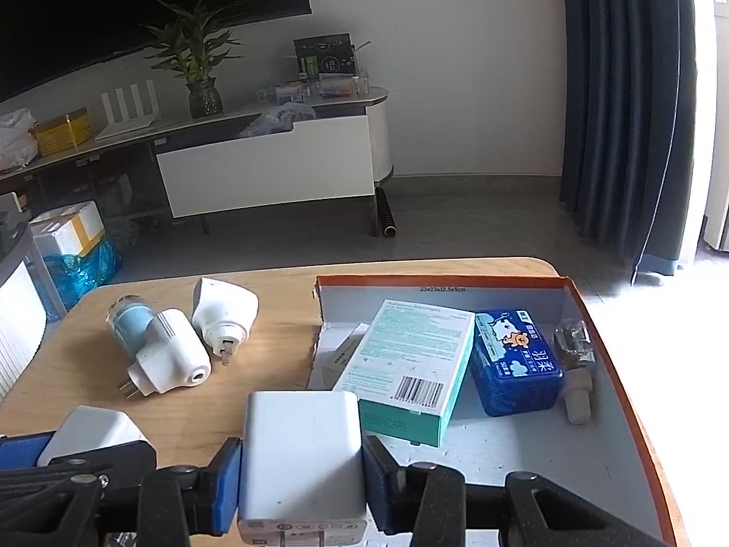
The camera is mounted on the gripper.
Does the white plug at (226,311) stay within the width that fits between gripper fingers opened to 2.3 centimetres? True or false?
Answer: false
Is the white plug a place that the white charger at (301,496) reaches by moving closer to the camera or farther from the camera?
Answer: farther
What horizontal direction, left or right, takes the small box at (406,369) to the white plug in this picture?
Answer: left
